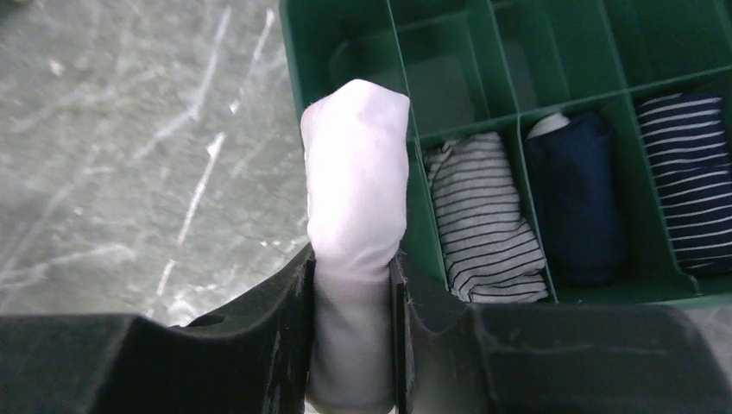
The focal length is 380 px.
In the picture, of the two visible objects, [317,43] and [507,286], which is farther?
[317,43]

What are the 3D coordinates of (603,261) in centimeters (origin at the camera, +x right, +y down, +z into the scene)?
(13.8, 3.4, 22.2)

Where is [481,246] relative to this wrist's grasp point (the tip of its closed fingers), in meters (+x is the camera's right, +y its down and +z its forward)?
(0.071, 0.006, 0.076)

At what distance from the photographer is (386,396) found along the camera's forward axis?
4.90 inches

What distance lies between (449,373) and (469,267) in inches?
7.10

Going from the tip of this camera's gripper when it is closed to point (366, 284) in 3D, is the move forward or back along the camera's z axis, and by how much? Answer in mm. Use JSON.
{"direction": "back", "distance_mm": 26}

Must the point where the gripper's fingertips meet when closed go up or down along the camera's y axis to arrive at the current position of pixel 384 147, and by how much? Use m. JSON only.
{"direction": "up", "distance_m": 0.038}

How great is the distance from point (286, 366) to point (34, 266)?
0.357m

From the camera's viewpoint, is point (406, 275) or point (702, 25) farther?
point (702, 25)

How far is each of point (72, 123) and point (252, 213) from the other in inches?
7.53

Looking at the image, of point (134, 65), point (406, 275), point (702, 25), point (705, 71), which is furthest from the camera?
point (134, 65)

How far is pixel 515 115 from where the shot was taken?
0.217 metres

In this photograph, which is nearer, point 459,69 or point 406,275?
point 406,275

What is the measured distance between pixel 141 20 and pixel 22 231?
0.215 m

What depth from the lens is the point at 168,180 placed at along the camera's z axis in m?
0.314

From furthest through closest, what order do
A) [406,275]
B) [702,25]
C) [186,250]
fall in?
[186,250] → [702,25] → [406,275]

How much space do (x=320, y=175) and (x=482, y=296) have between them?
14.6cm

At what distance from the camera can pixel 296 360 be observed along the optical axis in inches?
4.16

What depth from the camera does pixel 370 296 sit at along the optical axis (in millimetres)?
123

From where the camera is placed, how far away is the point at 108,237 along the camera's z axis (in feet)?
1.039

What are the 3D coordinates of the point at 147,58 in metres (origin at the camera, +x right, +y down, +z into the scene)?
(-0.199, -0.130, 0.327)

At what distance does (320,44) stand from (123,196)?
21.2cm

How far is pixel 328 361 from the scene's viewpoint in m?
0.122

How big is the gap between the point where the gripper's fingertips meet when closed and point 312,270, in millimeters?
26

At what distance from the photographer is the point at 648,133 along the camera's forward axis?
214mm

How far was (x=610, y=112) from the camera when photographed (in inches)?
8.72

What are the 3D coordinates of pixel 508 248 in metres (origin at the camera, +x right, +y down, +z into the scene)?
(0.081, 0.026, 0.224)
